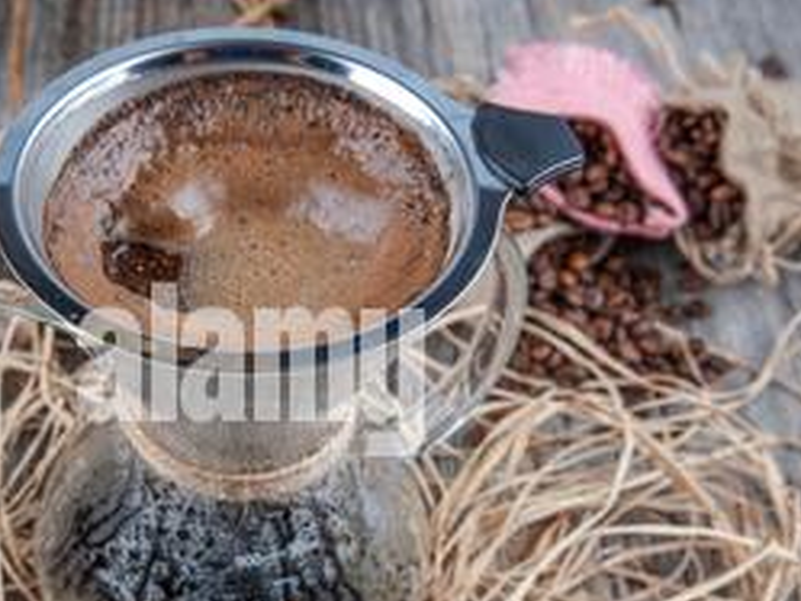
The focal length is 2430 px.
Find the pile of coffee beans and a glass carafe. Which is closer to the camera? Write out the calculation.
Pile of coffee beans: at (616, 313), depth ≈ 81.5 cm
Glass carafe: at (262, 435), depth ≈ 64.7 cm
Comparison: 64.7 < 81.5
Closer to the camera: glass carafe
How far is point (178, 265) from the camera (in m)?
0.639
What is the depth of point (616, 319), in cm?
81.4
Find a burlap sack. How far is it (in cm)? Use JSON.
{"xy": [770, 165], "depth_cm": 84.2}
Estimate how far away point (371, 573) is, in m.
0.692
